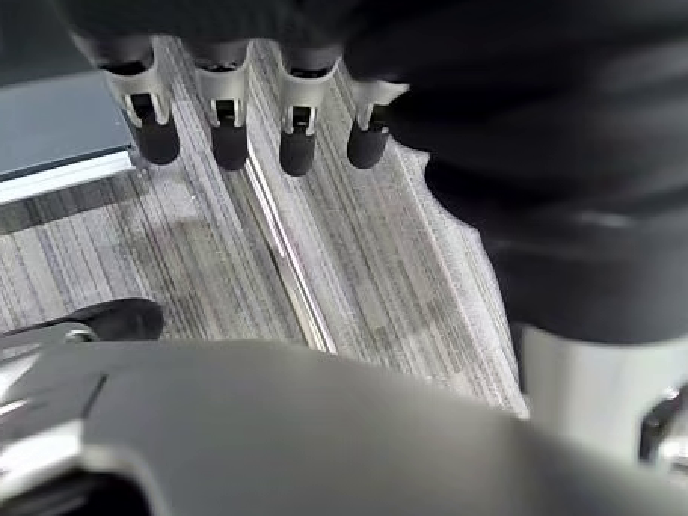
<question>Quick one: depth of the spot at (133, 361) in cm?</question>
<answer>11.3 centimeters</answer>
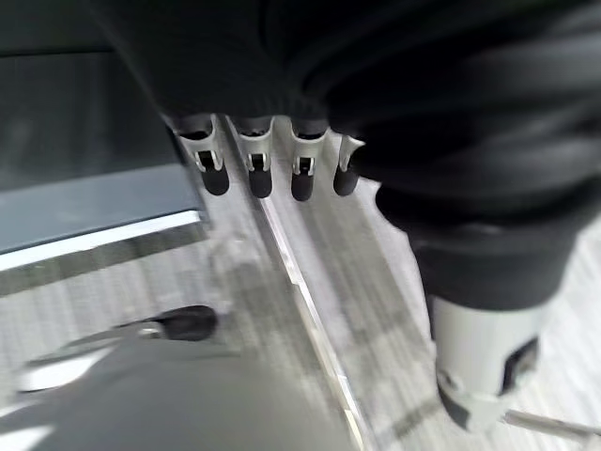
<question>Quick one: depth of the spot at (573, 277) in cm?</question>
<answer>93.7 centimeters</answer>
